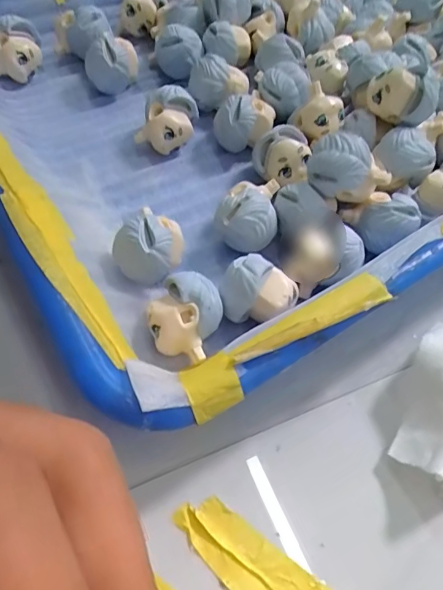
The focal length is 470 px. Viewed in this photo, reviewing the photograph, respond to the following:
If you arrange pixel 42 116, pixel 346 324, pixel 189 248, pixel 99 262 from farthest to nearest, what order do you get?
pixel 42 116
pixel 189 248
pixel 99 262
pixel 346 324

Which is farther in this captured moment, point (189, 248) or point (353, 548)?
point (189, 248)

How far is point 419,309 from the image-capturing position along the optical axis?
0.613ft

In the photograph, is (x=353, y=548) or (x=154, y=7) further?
(x=154, y=7)

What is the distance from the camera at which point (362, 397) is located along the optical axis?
0.165m

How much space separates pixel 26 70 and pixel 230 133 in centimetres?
10.6

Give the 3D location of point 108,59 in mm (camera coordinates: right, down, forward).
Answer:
(-51, -106, 212)

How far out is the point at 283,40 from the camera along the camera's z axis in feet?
0.747

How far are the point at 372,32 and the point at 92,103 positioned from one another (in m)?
0.144

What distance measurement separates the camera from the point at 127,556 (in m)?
0.080

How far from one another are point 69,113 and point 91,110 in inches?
0.44

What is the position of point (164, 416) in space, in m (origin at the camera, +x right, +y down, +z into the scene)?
(-0.015, 0.032, 0.126)

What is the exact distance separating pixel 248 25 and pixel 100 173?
0.117 meters

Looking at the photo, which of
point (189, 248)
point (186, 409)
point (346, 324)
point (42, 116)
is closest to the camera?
point (186, 409)

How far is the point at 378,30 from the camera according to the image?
9.37 inches

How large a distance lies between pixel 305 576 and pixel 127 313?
96 mm

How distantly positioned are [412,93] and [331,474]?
152mm

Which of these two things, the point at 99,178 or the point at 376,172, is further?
the point at 99,178

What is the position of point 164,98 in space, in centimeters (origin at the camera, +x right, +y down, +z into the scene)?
(-2.4, -8.3, 20.0)

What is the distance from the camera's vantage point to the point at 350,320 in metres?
0.147

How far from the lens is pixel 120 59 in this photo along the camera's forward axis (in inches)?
8.56

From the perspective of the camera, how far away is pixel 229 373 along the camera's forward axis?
0.438 feet

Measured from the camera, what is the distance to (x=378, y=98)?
0.196 m
